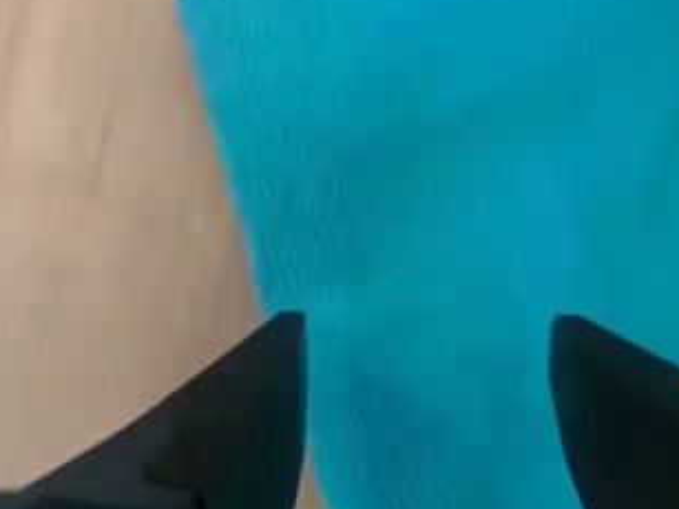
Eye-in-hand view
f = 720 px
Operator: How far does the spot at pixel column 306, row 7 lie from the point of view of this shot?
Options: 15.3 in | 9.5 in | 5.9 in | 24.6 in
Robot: 5.9 in
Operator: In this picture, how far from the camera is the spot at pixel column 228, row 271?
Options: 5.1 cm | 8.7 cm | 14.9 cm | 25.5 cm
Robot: 14.9 cm
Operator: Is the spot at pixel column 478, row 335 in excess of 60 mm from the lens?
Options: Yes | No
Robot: Yes
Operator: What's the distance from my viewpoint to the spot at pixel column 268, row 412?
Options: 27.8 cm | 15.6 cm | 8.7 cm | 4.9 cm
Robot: 8.7 cm
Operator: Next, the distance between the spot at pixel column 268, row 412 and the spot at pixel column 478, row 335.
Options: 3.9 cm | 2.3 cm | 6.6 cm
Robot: 6.6 cm
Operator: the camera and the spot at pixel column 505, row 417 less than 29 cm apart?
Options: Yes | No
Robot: Yes
